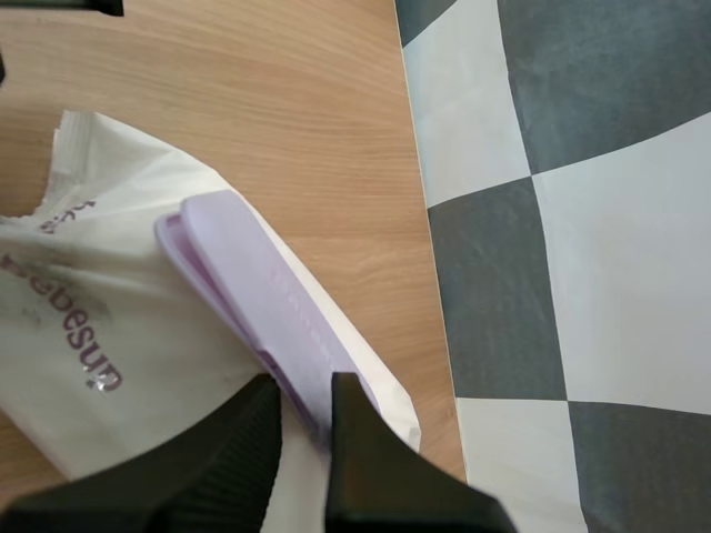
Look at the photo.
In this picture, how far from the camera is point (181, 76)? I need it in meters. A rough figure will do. It's 0.23 meters away.
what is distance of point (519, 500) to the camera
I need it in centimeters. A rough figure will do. Point (519, 500) sits about 30 centimeters away.
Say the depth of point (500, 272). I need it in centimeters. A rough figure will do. Roughly 32 centimeters from the viewpoint.
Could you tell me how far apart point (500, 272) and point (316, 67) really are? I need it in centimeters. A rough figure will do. Estimated: 20 centimeters.
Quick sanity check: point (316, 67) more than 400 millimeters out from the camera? no
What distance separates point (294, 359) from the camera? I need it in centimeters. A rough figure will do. It's roughly 11 centimeters from the lens.
